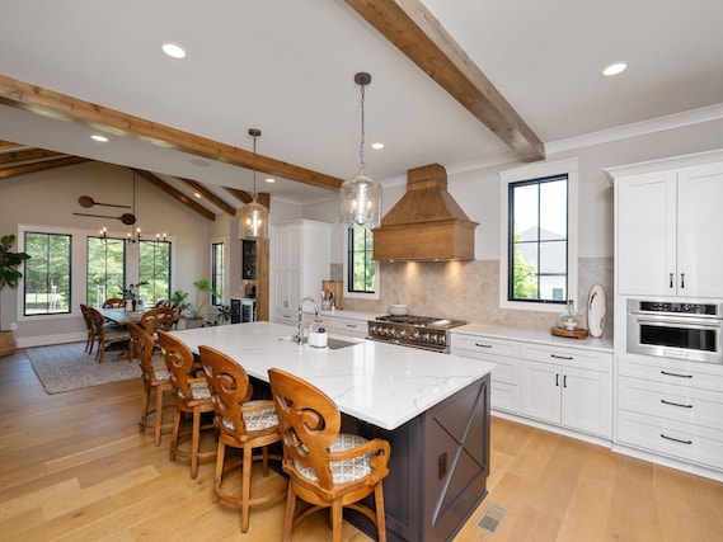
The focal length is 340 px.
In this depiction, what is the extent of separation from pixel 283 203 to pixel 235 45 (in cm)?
425

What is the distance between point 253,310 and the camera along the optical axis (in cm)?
735

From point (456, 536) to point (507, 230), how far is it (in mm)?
3031

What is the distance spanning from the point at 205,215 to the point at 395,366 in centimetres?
844

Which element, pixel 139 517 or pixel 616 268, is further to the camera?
pixel 616 268

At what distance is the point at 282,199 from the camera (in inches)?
245

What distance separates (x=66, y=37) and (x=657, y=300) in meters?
4.37

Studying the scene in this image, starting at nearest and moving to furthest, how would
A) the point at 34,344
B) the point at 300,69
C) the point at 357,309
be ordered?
the point at 300,69, the point at 357,309, the point at 34,344

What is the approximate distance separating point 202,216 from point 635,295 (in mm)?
9234

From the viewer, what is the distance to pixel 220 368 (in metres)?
1.92

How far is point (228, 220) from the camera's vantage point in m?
8.61

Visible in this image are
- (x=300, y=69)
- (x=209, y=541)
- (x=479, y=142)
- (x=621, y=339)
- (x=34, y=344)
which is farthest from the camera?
(x=34, y=344)

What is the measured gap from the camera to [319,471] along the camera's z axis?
1457 millimetres

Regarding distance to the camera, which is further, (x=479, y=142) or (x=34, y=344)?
(x=34, y=344)

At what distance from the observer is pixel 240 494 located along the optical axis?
227 centimetres

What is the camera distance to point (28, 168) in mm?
6389

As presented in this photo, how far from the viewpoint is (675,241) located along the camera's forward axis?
2527 mm

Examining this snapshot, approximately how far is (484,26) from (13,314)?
8.79 meters

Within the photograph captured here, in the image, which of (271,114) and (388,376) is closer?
(388,376)

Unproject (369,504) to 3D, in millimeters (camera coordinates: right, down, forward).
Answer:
(43, 1290, 1885)

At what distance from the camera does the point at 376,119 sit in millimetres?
3055

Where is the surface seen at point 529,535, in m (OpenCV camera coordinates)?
(0.94, 1.48, 1.90)

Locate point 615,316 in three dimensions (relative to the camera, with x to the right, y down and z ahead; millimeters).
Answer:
(2091, 375, 2788)
